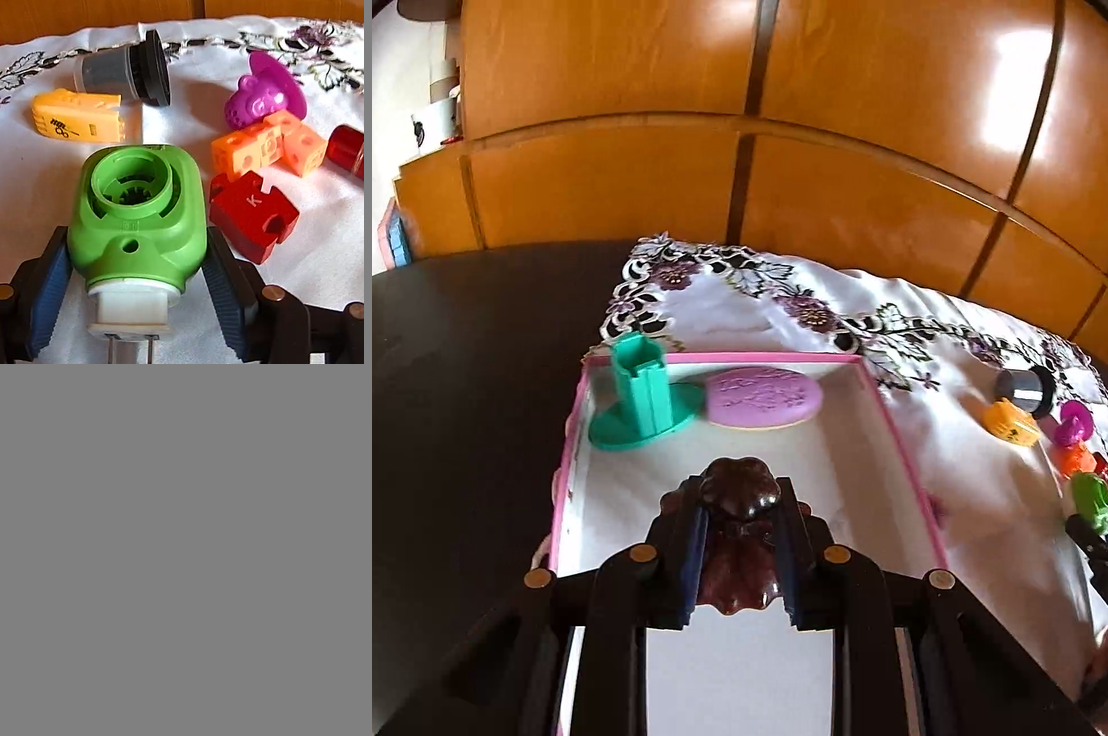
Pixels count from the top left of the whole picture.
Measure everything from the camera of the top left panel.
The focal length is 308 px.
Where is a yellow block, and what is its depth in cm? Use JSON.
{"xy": [76, 120], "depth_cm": 19.6}
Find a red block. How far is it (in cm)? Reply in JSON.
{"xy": [253, 212], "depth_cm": 13.1}
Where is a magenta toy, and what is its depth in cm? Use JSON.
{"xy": [264, 98], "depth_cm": 17.7}
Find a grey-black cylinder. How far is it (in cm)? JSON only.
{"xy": [124, 75], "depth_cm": 20.7}
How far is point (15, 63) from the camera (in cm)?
33.7
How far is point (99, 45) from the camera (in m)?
0.338
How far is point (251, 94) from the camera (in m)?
0.180
